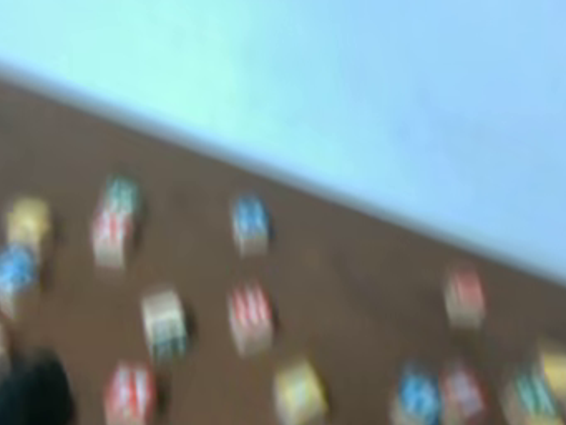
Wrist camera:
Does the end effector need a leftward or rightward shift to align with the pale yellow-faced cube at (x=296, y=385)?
left
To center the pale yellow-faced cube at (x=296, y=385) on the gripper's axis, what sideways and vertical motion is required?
left 2.6 centimetres and down 24.7 centimetres
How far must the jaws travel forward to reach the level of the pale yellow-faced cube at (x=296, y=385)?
25.1 centimetres
